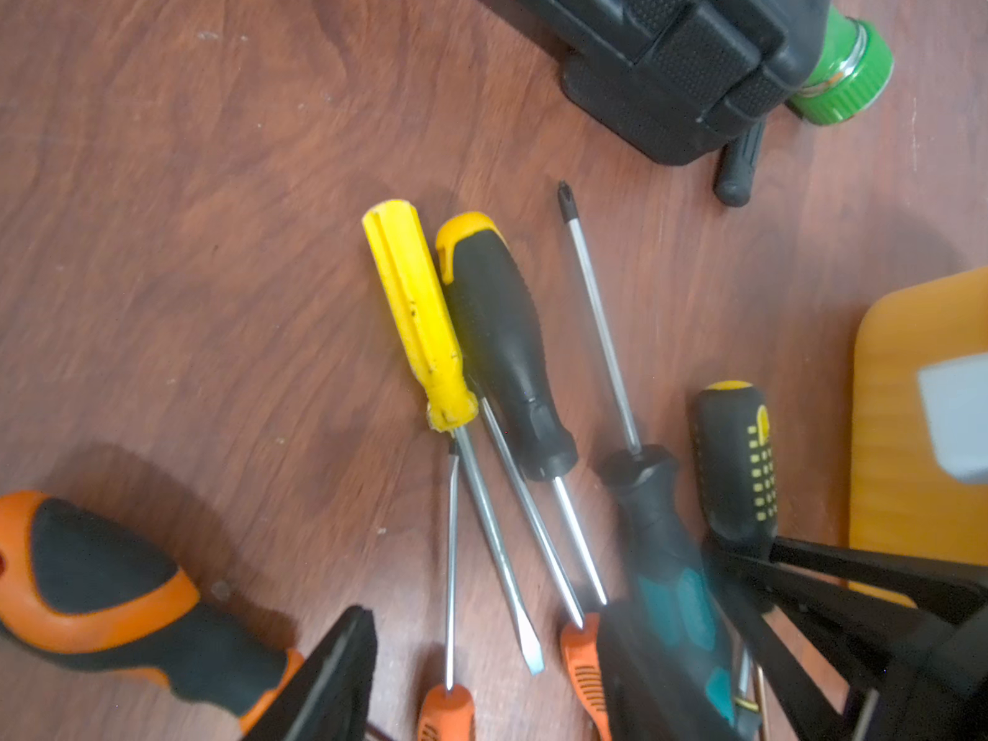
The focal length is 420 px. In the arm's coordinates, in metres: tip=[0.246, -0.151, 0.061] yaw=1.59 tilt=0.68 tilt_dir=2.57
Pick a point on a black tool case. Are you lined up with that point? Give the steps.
Black tool case: pixel (666, 66)
Spot straight below the gripper: (429, 547)
Error right in the image ≈ 0.069 m
Error up in the image ≈ 0.153 m
Image right, in the arm's axes = (cos(yaw), sin(yaw)) = (cos(1.59), sin(1.59)) = (-0.019, 1.000)
Image up, in the arm's axes = (-sin(yaw), cos(yaw)) = (-1.000, -0.019)
Move = error right × image right + error up × image up = 0.069 × (-0.019, 1.000) + 0.153 × (-1.000, -0.019) = (-0.154, 0.066) m
Goal = tip + move = (0.246, -0.151) + (-0.154, 0.066) = (0.092, -0.085) m
Distance to move = √((-0.154)² + 0.066²) = 0.168 m
Lined up (within 0.02 m)? 0.168 ≥ 0.02, so no
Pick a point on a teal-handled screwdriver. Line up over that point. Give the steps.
Teal-handled screwdriver: pixel (678, 596)
Spot straight below the gripper: (429, 547)
Error right in the image ≈ 0.085 m
Error up in the image ≈ -0.020 m
Image right, in the arm's axes = (cos(yaw), sin(yaw)) = (cos(1.59), sin(1.59)) = (-0.019, 1.000)
Image up, in the arm's axes = (-sin(yaw), cos(yaw)) = (-1.000, -0.019)
Move = error right × image right + error up × image up = 0.085 × (-0.019, 1.000) + (-0.020) × (-1.000, -0.019) = (0.018, 0.085) m
Goal = tip + move = (0.246, -0.151) + (0.018, 0.085) = (0.264, -0.066) m
Distance to move = √(0.018² + 0.085²) = 0.087 m
Lined up before moving (within 0.02 m)? 0.087 ≥ 0.02, so no
